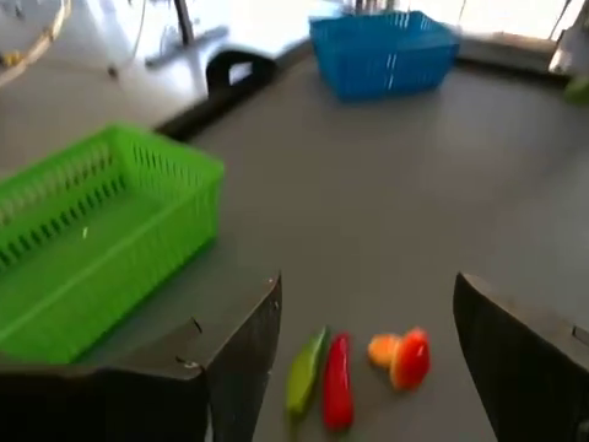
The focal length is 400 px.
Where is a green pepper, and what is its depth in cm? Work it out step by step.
Location: (306, 364)
Edges: (291, 415), (313, 336)
Apparent size = √((313 − 291)² + (415 − 336)²) = 82 px
Physical size ≈ 4.1 cm
Depth = focal length × physical size ÷ apparent size = 400 × 4.1 ÷ 82 = 20.0 cm
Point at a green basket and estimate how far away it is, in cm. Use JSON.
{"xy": [53, 251], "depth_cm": 27.1}
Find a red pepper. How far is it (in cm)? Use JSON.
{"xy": [339, 404], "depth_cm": 19.0}
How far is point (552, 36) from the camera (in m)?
0.528
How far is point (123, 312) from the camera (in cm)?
23.1
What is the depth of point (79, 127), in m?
2.072
